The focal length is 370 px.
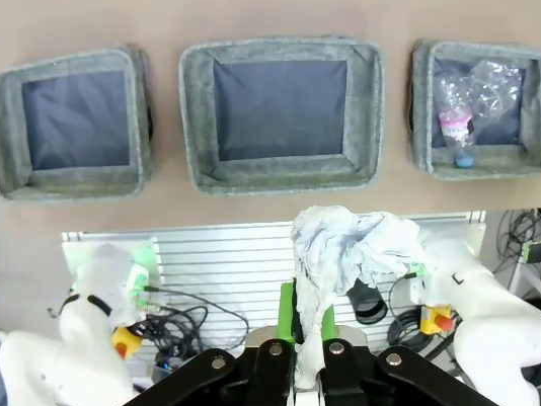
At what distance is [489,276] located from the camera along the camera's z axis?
67.1 centimetres

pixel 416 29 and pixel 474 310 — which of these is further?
pixel 474 310

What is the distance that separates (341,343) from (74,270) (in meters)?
0.886

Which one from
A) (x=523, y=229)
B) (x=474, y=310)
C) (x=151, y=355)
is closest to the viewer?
(x=474, y=310)

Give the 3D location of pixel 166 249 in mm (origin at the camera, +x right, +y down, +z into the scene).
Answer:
(-241, 107, 823)

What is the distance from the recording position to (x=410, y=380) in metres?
0.087

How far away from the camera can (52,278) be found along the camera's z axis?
5.760 ft

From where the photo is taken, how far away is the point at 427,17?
517 millimetres

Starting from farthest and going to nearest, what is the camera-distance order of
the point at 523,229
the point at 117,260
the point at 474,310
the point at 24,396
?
the point at 523,229 > the point at 117,260 > the point at 474,310 > the point at 24,396

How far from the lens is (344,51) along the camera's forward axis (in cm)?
52.6

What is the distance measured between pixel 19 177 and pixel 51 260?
138.8 centimetres

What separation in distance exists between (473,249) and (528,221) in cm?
131.1

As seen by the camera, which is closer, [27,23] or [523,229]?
[27,23]

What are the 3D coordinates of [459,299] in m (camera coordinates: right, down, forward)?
(0.399, 0.203, 0.690)

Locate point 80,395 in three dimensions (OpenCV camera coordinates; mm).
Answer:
(-310, 307, 480)

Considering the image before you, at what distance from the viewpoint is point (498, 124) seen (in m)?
0.591

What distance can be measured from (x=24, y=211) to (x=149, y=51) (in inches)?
15.64

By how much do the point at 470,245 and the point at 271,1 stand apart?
29.15 inches

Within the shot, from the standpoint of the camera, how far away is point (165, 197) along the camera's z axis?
62.2cm

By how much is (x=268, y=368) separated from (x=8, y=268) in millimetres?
2252

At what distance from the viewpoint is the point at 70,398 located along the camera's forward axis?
0.474m

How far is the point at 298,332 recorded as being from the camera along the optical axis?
0.122 metres

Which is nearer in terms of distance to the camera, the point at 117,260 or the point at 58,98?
the point at 58,98
